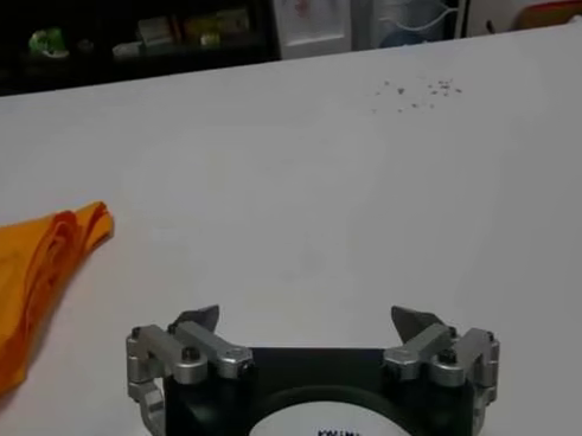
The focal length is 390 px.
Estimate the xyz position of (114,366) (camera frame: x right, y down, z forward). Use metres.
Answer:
(-0.127, 0.106, 0.275)

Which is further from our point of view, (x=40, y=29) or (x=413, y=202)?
(x=40, y=29)

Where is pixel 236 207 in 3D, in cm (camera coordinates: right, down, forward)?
(-5.4, -1.0, 38.3)

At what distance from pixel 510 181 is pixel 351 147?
16.0 cm

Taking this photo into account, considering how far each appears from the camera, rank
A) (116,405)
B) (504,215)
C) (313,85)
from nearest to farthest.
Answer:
(116,405) < (504,215) < (313,85)

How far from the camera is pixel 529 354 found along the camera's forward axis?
0.241 m

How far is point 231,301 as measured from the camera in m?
0.302

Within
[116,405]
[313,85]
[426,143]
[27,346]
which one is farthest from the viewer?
[313,85]

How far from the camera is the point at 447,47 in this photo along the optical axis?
0.578 metres

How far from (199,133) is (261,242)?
222 mm

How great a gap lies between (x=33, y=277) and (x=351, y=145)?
0.326 metres

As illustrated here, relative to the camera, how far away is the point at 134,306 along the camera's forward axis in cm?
31.2

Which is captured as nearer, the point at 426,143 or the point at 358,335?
the point at 358,335

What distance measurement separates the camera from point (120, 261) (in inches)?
13.84

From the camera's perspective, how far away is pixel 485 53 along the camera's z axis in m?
0.547

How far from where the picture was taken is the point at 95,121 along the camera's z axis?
0.569 m

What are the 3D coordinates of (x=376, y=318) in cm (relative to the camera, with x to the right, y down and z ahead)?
(6.0, 7.1, 27.5)

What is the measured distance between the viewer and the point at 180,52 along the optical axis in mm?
1716

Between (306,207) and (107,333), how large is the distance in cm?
19.8

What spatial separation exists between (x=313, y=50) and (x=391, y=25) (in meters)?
0.379

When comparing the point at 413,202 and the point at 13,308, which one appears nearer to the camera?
the point at 13,308

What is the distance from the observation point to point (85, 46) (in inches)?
50.87

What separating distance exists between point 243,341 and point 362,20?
1746 mm
